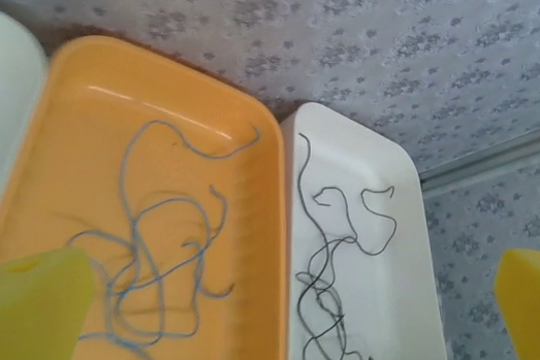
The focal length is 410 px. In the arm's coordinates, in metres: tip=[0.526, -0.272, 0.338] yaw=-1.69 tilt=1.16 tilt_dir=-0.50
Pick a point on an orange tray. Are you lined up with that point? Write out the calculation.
Orange tray: at (108, 86)
Going straight down, the gripper lands at: (15, 344)
Gap right in the picture: about 0.006 m
Gap up in the picture: about 0.230 m
Picture right, in the arm's axes = (cos(yaw), sin(yaw)) = (cos(-1.69), sin(-1.69)) = (-0.119, -0.993)
Picture up, in the arm's axes = (-sin(yaw), cos(yaw)) = (0.993, -0.119)
Move = gap right * picture right + gap up * picture up = 0.006 * (-0.119, -0.993) + 0.230 * (0.993, -0.119) = (0.228, -0.033) m
Target = tip + move = (0.526, -0.272) + (0.228, -0.033) = (0.754, -0.305) m
Distance to move = sqrt(0.228^2 + (-0.033)^2) = 0.230 m
Lined up (within 0.02 m)? 0.230 >= 0.02, so no
